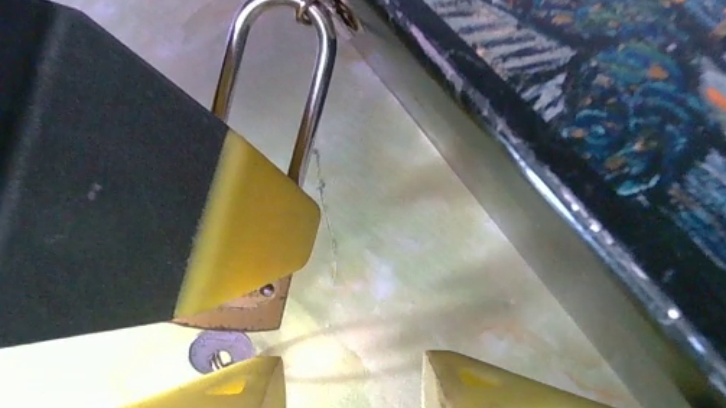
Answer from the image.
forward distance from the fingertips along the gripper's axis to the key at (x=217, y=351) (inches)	2
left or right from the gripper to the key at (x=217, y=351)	left
